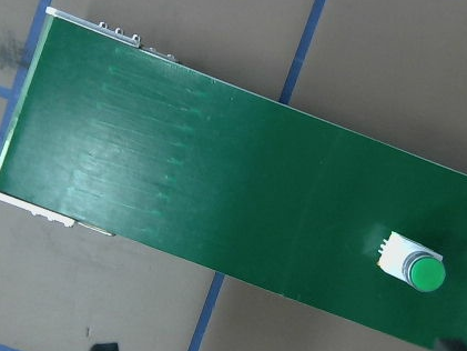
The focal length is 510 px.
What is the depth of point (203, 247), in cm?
43.1
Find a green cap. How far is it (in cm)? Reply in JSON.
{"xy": [427, 273], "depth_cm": 37.4}
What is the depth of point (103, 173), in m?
0.427
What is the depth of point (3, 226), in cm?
49.7
